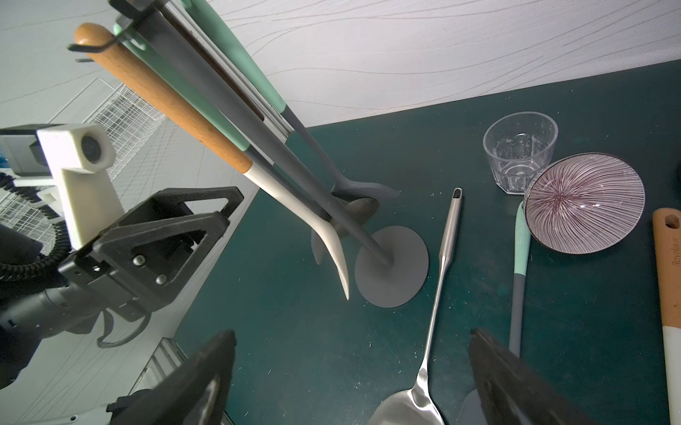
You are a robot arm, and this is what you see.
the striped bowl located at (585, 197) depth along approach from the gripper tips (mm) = 195
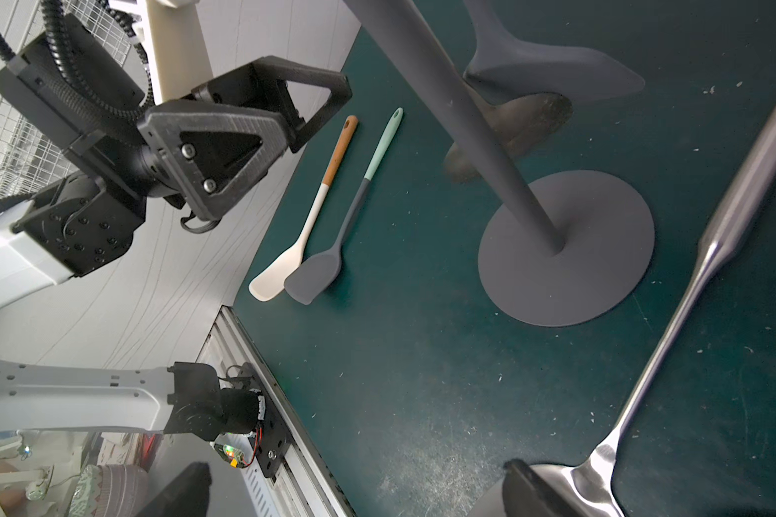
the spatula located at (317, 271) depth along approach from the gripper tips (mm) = 423
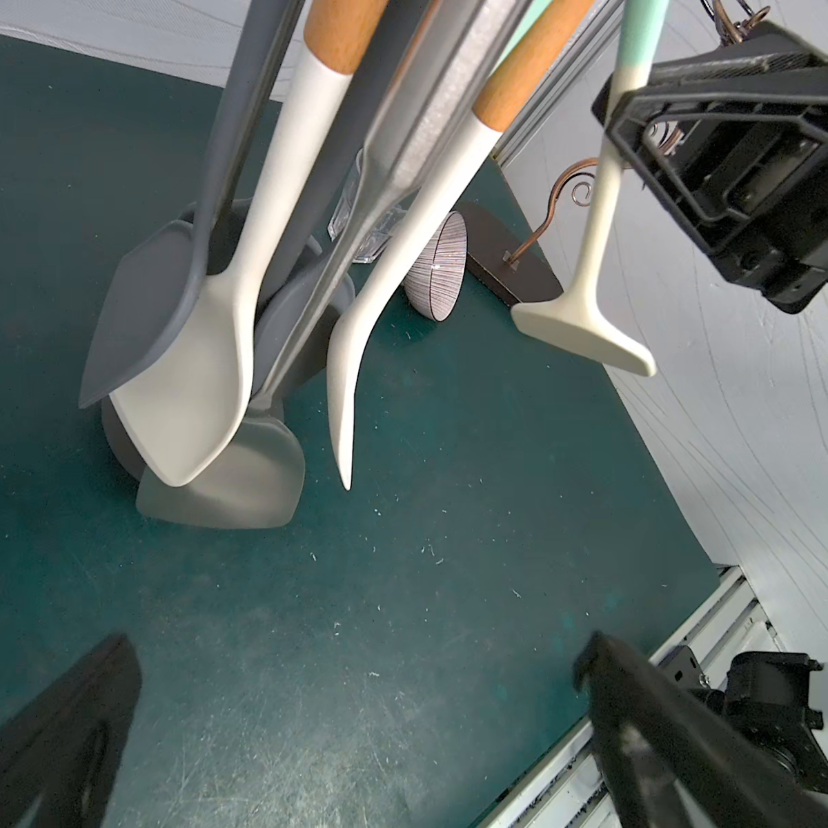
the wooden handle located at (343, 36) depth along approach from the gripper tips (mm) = 69
